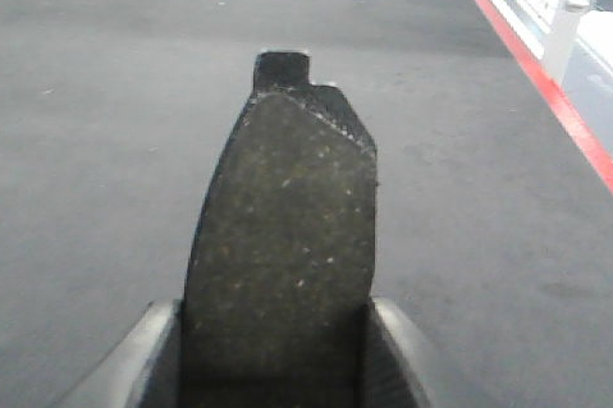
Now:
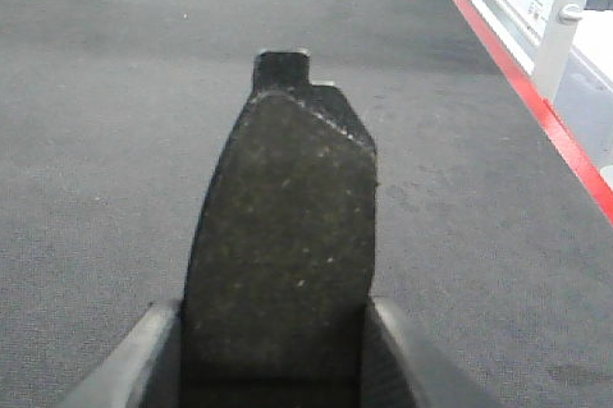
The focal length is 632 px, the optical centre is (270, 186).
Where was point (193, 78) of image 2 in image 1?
[232, 56]
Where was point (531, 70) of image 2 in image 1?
[541, 55]
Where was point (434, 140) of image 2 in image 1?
[448, 110]
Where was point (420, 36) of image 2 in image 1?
[438, 24]
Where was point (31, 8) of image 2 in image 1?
out of view
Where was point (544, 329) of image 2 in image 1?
[537, 256]
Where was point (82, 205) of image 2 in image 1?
[141, 153]
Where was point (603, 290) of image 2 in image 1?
[591, 230]
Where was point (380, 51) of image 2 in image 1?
[401, 36]
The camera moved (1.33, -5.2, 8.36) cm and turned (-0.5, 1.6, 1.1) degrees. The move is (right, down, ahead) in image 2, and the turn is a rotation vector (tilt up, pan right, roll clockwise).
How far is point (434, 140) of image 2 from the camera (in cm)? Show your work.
In image 1: (448, 110)
Lens distortion: small
Without the rotation = (448, 110) rotated by (0.5, -1.6, -1.1) degrees = (428, 102)
Parallax in y = 102 - 140 = -38 px
Pixels from centre = 102 - 186 = -84 px
Depth = (focal length * move down - pixels from centre * move ahead) / parallax = (632 * (-5.2) - (-84) * 8.36) / (-38) = (-3286.4 - (-702.24)) / (-38) = -2584.16 / (-38) = 68.0 cm
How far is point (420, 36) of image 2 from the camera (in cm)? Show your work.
In image 1: (438, 24)
Lens distortion: small
Without the rotation = (438, 24) rotated by (0.5, -1.6, -1.1) degrees = (416, 16)
Parallax in y = 16 - 36 = -20 px
Pixels from centre = 16 - 186 = -170 px
Depth = (focal length * move down - pixels from centre * move ahead) / parallax = (632 * (-5.2) - (-170) * 8.36) / (-20) = (-3286.4 - (-1421.2)) / (-20) = -1865.2 / (-20) = 93.3 cm
